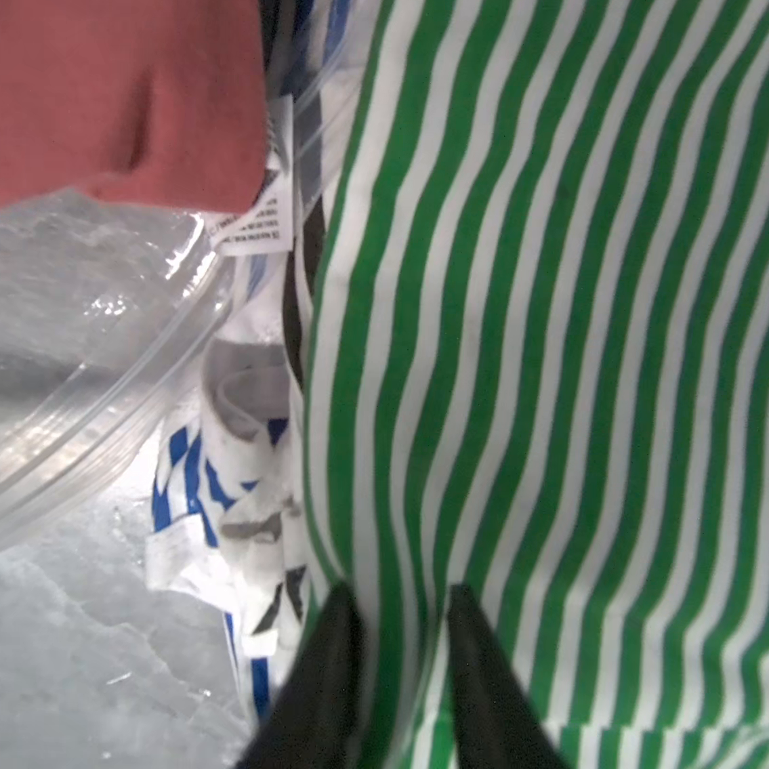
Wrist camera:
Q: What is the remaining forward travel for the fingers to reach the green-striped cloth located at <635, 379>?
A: 5.2 cm
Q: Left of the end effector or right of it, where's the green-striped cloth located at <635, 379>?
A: right
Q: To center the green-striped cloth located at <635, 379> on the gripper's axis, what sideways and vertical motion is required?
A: right by 7.1 cm and up by 2.4 cm
